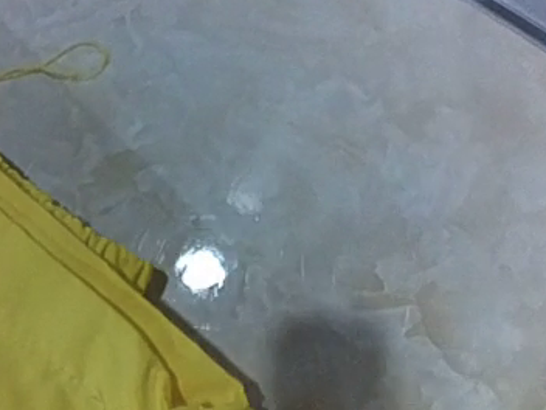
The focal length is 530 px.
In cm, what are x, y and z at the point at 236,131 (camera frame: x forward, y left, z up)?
(17.8, 1.2, 2.5)

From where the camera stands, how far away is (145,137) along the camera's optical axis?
17.7 centimetres

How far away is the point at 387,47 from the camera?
18.7 centimetres

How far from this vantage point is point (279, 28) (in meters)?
0.187

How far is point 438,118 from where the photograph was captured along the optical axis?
0.181 m

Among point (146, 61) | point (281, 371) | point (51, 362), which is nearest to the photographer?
point (51, 362)

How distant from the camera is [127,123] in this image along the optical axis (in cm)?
17.8

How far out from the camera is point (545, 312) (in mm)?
167

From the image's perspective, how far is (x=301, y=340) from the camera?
6.45 inches

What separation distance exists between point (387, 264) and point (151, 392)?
0.087 m

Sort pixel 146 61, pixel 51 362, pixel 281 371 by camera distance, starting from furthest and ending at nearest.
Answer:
1. pixel 146 61
2. pixel 281 371
3. pixel 51 362

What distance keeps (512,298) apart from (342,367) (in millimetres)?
64

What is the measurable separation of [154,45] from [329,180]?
0.263ft

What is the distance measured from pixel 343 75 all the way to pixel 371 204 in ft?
0.155

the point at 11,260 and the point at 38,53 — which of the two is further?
the point at 38,53

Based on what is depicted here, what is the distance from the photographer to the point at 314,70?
184mm

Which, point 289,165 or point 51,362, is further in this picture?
point 289,165

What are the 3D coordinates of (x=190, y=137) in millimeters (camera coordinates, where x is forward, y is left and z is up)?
(177, 28, 23)

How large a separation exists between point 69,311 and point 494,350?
134 mm

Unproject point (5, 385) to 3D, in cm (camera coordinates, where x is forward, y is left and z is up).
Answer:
(12.2, 7.0, -4.8)

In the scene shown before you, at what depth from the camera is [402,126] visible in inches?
7.09

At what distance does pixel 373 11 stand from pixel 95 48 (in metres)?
0.106

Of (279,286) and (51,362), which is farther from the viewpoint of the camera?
(279,286)
